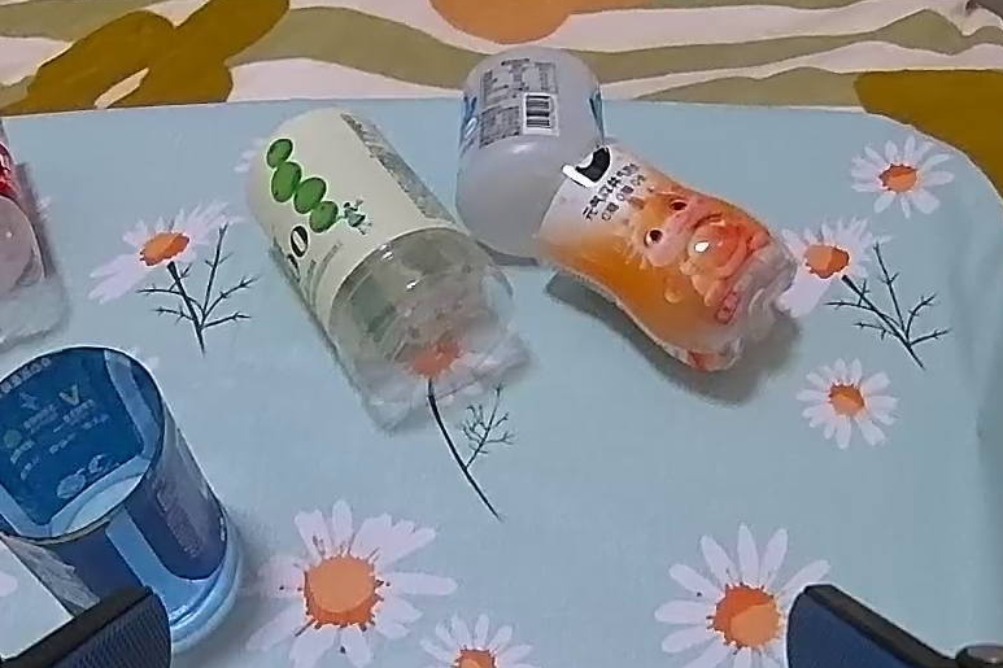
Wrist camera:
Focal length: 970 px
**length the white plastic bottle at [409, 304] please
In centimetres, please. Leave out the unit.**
12.3

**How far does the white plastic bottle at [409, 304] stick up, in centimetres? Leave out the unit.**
6.1

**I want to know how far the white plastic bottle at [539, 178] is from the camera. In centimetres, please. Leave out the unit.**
35.1

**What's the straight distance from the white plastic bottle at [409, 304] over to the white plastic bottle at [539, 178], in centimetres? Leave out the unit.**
7.1

